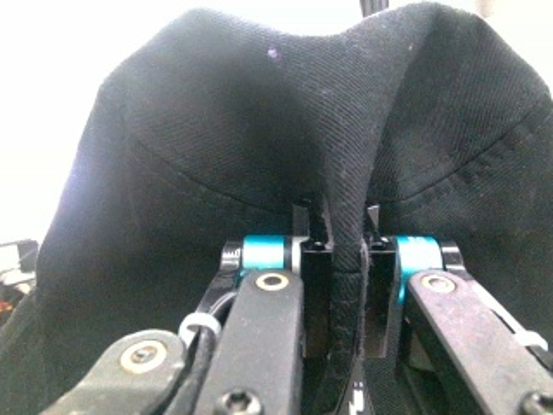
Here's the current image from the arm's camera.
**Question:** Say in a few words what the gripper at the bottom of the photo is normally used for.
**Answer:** Grasping and holding objects.

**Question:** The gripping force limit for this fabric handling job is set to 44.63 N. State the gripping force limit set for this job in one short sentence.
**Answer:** The gripping force limit is 44.63 N.

**Question:** Give me the range from the camera to the surface at (460,331).
**Answer:** 2.4 inches

**Question:** How far away from the viewer does the surface at (206,246) sit?
**Answer:** 4.1 inches

**Question:** The black brim fabric at pixel (344,260): less than 6 inches from camera?
**Answer:** Yes

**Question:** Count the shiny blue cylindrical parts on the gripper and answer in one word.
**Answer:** Two

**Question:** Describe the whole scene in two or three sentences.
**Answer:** A robot gripper is pinching a fold of dark, ribbed fabric that fills most of the view. The fabric has stitched seams, and the background behind it is bright and washed out. Part of some other equipment can be seen at the left edge.

